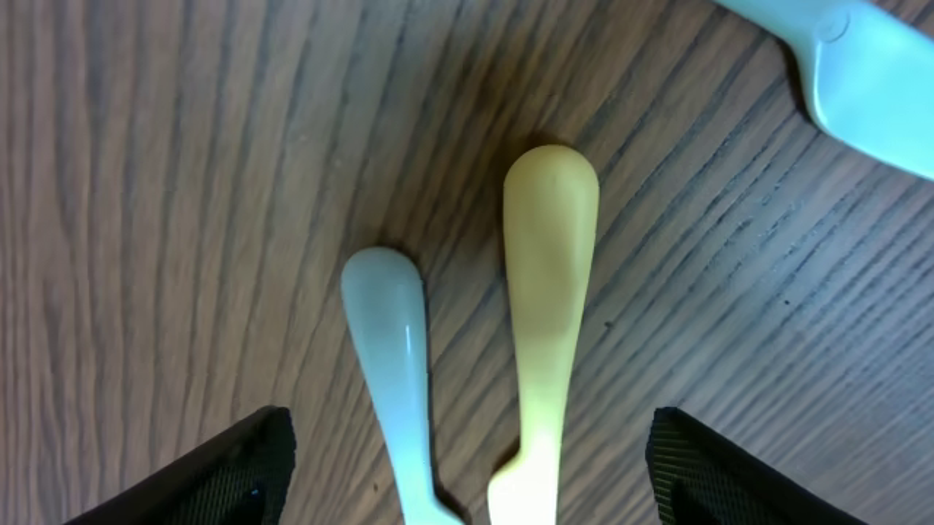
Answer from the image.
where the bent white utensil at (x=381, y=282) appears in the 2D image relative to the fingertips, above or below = Above.
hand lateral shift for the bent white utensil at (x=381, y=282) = 2.2 cm left.
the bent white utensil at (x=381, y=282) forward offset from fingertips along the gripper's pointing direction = 4.0 cm.
